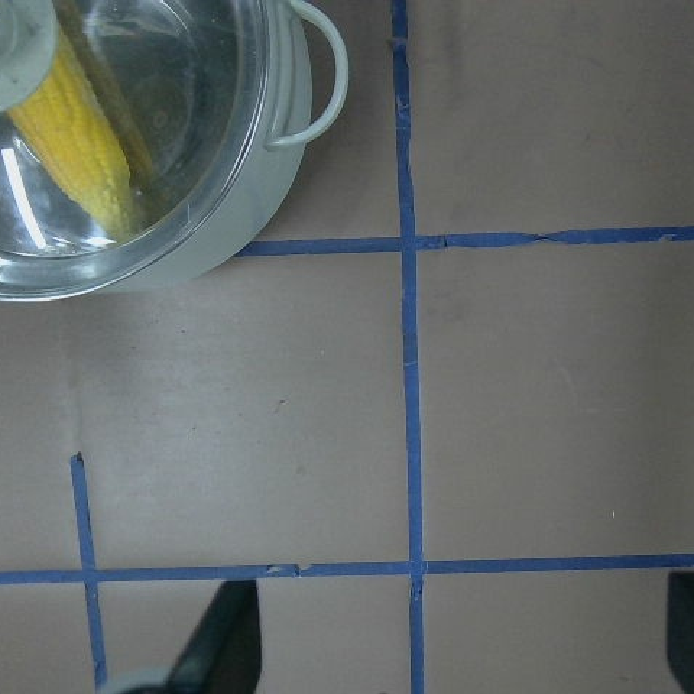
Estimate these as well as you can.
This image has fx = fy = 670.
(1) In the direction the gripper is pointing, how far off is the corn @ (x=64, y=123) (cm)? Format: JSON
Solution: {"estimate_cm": 22.4}
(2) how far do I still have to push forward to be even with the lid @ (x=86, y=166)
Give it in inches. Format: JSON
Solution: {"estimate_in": 9.0}
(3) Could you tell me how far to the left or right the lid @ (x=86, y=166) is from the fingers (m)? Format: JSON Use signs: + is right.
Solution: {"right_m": -0.192}
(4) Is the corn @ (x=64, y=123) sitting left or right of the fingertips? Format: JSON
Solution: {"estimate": "left"}
